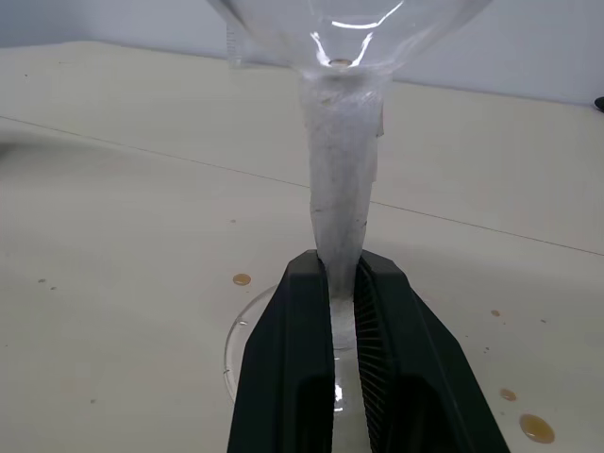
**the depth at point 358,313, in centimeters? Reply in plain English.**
In camera coordinates, point 358,313 has a depth of 8.5 cm.

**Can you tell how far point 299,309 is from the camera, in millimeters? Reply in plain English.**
Looking through the camera, point 299,309 is about 68 mm away.

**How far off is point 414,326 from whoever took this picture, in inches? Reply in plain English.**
Point 414,326 lies at roughly 2.6 in from the camera.

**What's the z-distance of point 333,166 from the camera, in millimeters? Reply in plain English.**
From the lens, point 333,166 is about 73 mm away.

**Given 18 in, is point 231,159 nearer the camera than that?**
Yes

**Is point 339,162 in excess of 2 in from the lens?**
Yes

